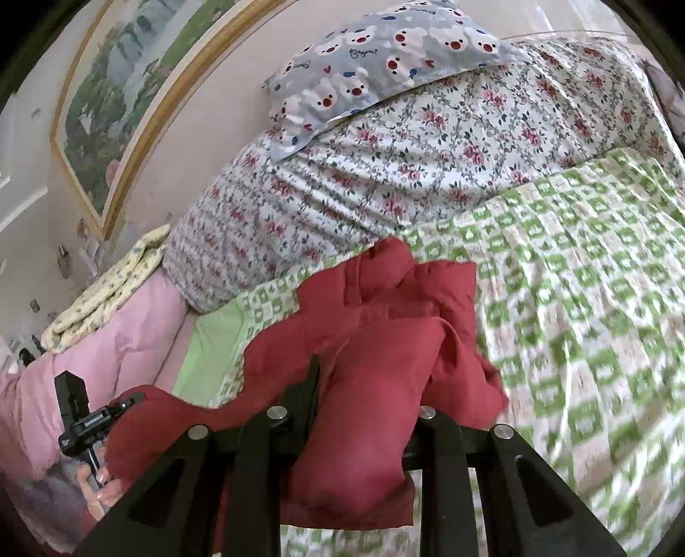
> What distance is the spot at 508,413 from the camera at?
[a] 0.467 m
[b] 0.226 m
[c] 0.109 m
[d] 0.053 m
b
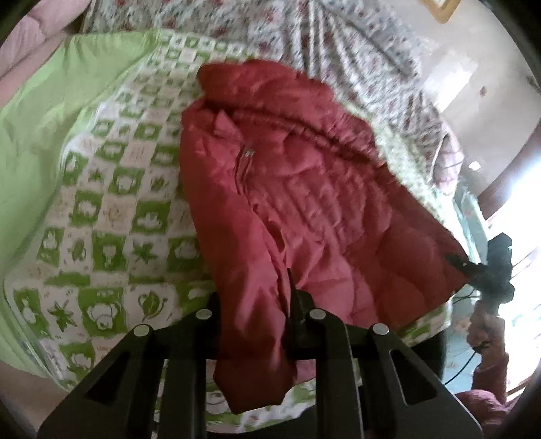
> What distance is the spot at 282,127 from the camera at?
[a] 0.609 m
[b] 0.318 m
b
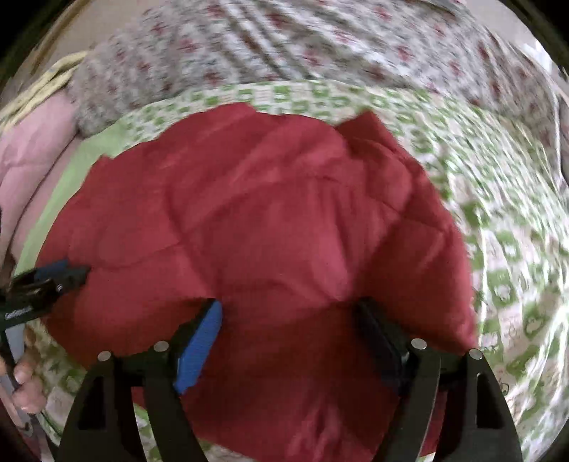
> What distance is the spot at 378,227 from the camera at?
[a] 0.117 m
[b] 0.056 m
a
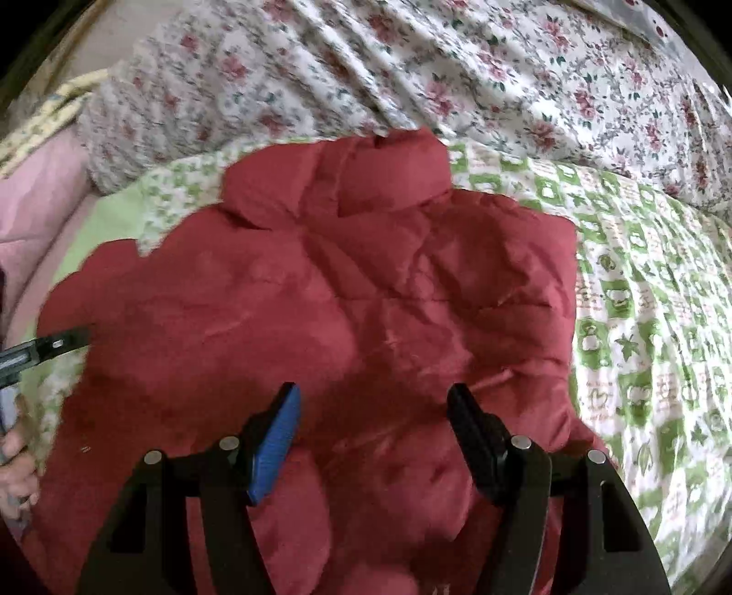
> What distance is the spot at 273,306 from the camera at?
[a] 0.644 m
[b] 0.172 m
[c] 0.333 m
b
